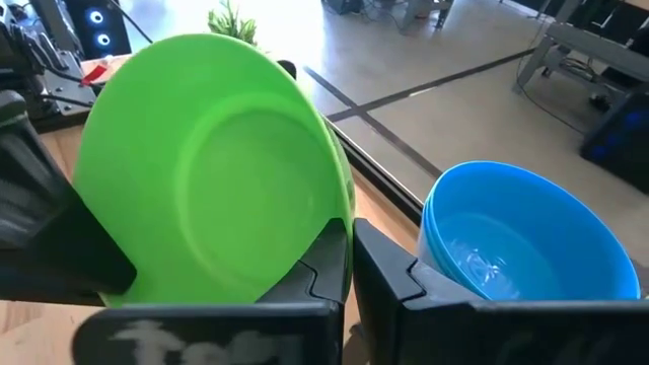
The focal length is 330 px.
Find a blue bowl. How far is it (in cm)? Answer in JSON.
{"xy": [517, 238], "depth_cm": 24.5}
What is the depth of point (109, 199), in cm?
14.5
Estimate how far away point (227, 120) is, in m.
0.15
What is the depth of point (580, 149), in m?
2.17
